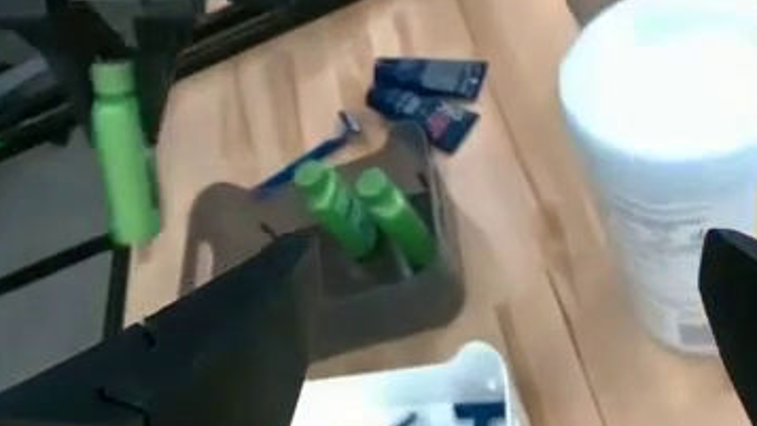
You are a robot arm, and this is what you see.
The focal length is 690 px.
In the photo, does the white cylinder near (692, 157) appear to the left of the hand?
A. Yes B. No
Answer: B.
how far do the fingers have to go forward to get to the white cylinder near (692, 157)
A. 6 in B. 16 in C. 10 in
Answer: A.
